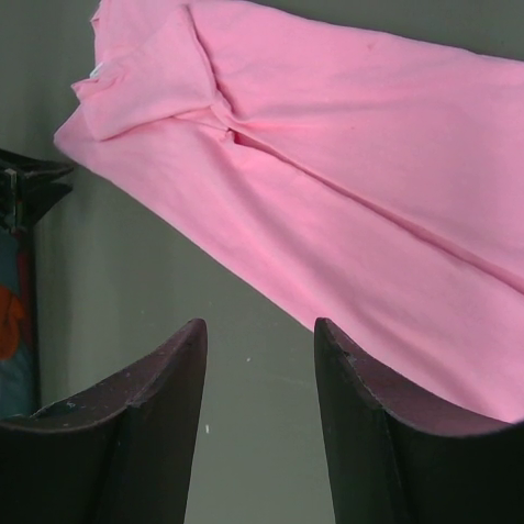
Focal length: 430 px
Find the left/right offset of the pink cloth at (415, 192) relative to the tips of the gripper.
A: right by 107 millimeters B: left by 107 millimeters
A: right by 107 millimeters
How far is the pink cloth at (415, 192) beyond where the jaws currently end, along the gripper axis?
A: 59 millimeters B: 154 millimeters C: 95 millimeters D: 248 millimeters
B: 154 millimeters
